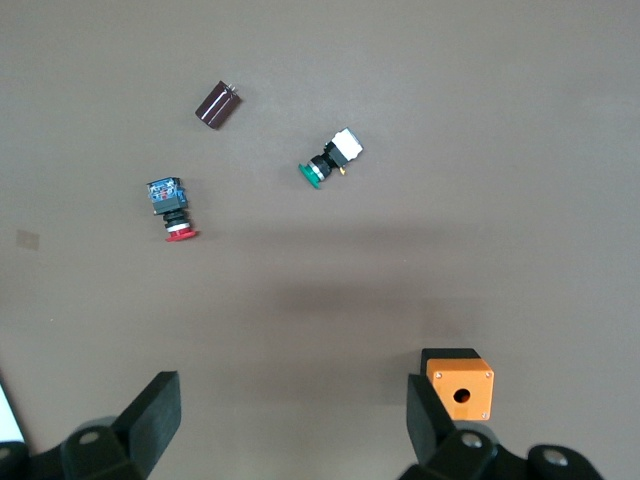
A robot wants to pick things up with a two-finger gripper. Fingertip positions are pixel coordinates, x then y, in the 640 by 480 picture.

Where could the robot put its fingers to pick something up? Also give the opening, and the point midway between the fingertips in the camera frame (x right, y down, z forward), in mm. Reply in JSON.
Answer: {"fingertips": [[317, 142], [347, 179]], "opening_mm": 61, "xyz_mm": [13, -102, 493]}

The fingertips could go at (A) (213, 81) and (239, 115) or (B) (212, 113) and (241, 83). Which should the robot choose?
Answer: A

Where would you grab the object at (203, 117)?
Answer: [[204, 92], [235, 121]]

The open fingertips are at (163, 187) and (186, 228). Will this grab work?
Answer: No

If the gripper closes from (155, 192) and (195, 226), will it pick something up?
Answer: No

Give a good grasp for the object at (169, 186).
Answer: [[153, 214], [196, 202]]

